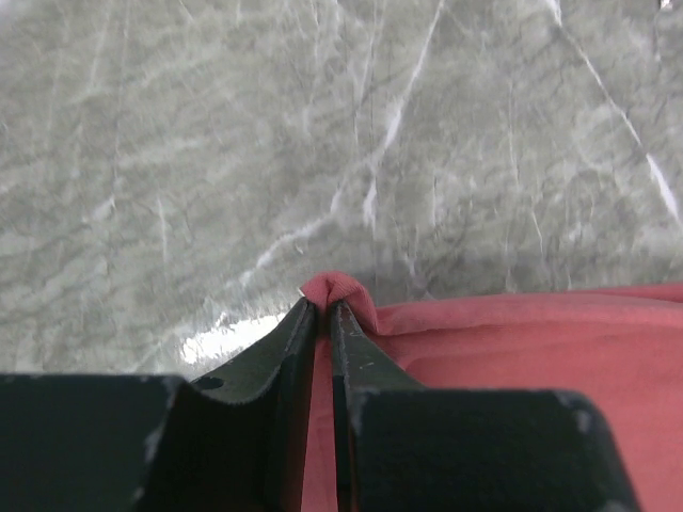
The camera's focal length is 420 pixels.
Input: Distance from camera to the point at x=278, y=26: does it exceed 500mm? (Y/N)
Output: N
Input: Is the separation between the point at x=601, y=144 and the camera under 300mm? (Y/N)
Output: Y
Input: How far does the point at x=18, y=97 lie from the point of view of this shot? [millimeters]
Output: 196mm
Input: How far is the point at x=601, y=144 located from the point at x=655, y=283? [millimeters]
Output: 71mm
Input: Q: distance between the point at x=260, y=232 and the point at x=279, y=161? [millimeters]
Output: 34mm
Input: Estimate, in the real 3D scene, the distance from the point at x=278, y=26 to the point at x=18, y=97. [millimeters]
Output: 128mm
